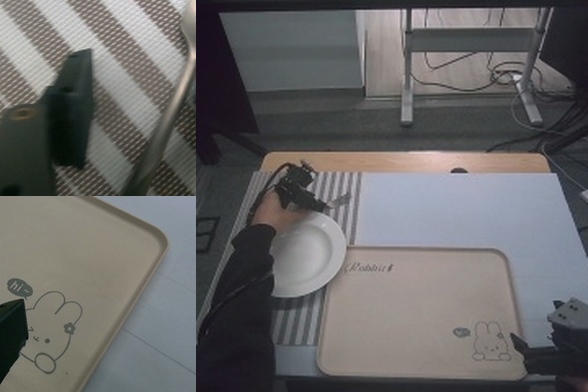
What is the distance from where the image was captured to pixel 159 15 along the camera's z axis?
4.23 inches

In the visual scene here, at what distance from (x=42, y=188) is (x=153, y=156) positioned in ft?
0.187

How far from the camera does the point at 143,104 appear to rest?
104 millimetres

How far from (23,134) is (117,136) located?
46 millimetres

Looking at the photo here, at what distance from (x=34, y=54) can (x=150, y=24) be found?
0.049 metres

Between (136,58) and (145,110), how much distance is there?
0.022 metres

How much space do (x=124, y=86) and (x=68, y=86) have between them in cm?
3.5

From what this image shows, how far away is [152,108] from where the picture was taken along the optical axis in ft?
0.341

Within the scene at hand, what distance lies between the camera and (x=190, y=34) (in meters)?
0.104

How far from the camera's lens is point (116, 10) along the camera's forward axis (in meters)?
0.109

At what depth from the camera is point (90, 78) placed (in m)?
0.092

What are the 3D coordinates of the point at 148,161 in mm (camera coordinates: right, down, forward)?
(19, 24, 99)

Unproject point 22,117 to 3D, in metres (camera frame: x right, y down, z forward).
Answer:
(-0.020, 0.005, 0.073)

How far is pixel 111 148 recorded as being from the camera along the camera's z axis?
10.4 cm

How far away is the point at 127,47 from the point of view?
10.7cm

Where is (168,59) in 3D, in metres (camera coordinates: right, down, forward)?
(0.029, -0.016, 0.105)

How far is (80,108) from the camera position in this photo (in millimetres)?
76
